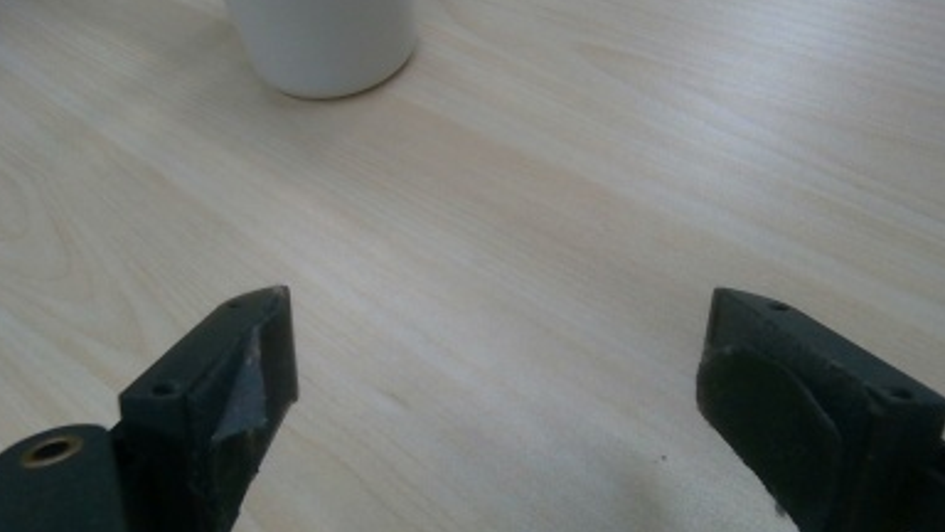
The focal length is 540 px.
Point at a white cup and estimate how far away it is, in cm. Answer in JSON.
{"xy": [326, 33], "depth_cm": 19.3}
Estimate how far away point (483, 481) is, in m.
0.128
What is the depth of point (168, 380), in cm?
6.5
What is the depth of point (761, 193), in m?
0.168
